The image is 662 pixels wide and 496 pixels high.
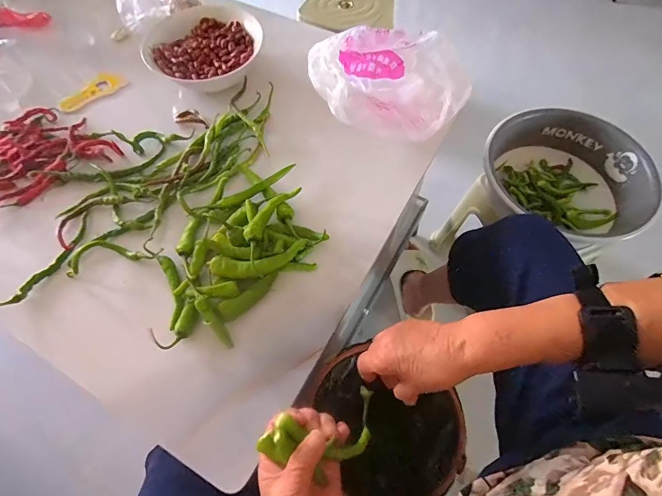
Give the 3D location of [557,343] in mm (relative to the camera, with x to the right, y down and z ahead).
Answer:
(188, 79, 308)

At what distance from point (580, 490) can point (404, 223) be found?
717 millimetres

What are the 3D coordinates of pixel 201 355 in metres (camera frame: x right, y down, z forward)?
(-0.147, 0.121, 0.416)

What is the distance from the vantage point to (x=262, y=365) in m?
0.417

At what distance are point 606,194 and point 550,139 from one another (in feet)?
0.544

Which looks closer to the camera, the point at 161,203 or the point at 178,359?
the point at 178,359

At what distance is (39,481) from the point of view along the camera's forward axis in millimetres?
847

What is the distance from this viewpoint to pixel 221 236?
47.2cm

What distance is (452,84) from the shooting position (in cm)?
55.9

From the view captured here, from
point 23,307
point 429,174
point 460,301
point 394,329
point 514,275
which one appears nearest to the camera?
point 394,329

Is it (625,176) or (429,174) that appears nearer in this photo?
(625,176)

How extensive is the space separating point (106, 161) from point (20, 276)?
0.198 meters

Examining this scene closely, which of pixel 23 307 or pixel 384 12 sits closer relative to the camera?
pixel 23 307

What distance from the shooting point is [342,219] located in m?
0.525

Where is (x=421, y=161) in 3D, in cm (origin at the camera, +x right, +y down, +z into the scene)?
(13.7, -13.1, 55.8)

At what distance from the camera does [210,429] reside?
1.274 feet

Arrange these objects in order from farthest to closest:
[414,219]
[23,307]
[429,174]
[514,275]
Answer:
[429,174] > [414,219] > [514,275] > [23,307]

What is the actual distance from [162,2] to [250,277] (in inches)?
23.49

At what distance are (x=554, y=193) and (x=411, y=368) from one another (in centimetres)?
59.7

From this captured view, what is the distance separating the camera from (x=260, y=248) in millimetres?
447

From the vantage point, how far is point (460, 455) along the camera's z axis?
1.869ft

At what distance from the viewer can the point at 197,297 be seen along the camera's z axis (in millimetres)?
429

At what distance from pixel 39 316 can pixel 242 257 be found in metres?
0.257
